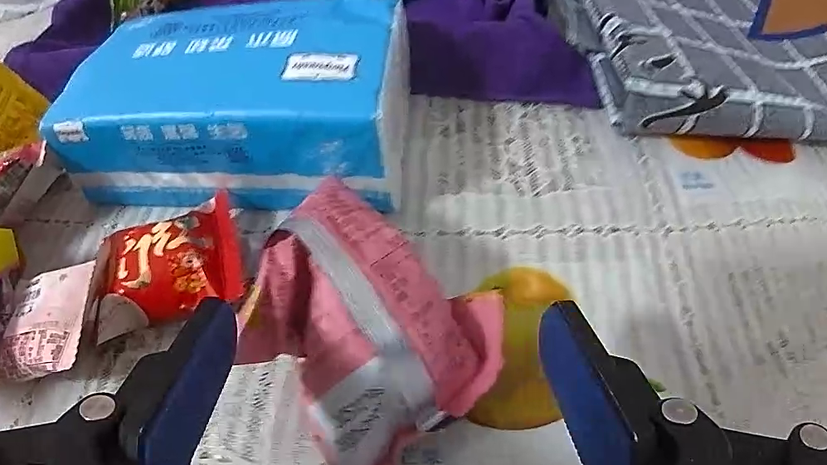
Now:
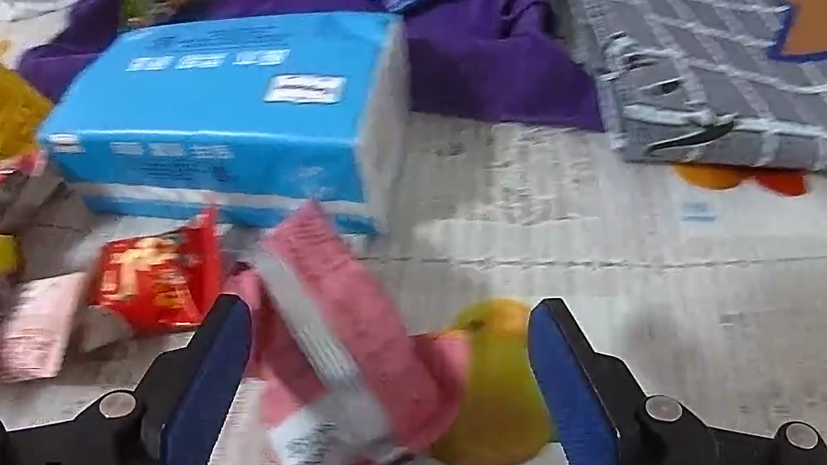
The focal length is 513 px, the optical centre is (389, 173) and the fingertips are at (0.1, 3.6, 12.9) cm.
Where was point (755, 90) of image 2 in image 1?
[740, 66]
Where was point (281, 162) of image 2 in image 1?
[302, 139]
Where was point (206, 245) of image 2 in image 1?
[220, 228]
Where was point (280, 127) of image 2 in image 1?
[299, 104]
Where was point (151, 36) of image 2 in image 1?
[153, 23]
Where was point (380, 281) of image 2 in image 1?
[412, 248]
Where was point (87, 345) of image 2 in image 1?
[100, 336]
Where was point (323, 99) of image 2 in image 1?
[340, 75]
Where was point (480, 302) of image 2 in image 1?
[499, 271]
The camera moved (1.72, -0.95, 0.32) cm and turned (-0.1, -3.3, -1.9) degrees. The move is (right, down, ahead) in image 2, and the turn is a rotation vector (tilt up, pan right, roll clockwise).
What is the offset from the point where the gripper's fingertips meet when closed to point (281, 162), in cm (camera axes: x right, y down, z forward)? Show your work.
In image 1: (302, 139)
Lens distortion: small
Corrected for the turn = (302, 139) rotated by (0.1, 3.3, 1.9) degrees = (333, 136)
Disparity in x = 333 - 281 = 52 px
Pixels from centre = 333 - 389 = -56 px
Depth = (focal length * move right - pixels from centre * move ahead) / disparity = (513 * 1.72 - (-56) * 0.32) / 52 = (882.36 - (-17.92)) / 52 = 900.28 / 52 = 17.3 cm
Right of the camera = (x - centre x) * depth / focal length = (281 - 389) * 17.3 / 513 = -3.6 cm
Down from the camera = (y - centre y) * depth / focal length = (162 - 173) * 17.3 / 513 = -0.4 cm
Offset = (right, down, depth) - fingertips = (-3.6, -0.4, 17.3) - (0.1, 3.6, 12.9) = (-3.7, -4.0, 4.4) cm
Between the fingers? no
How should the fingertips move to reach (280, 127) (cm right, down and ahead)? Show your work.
In image 1: (299, 104)
Lens distortion: small
Corrected for the turn = (299, 104) rotated by (0.1, 3.3, 1.9) degrees = (331, 101)
Disparity in x = 331 - 280 = 51 px
Pixels from centre = 331 - 389 = -58 px
Depth = (focal length * move right - pixels from centre * move ahead) / disparity = (513 * 1.72 - (-58) * 0.32) / 51 = (882.36 - (-18.56)) / 51 = 900.92 / 51 = 17.7 cm
Right of the camera = (x - centre x) * depth / focal length = (280 - 389) * 17.7 / 513 = -3.8 cm
Down from the camera = (y - centre y) * depth / focal length = (127 - 173) * 17.7 / 513 = -1.6 cm
Offset = (right, down, depth) - fingertips = (-3.8, -1.6, 17.7) - (0.1, 3.6, 12.9) = (-3.9, -5.2, 4.8) cm
Between the fingers? no
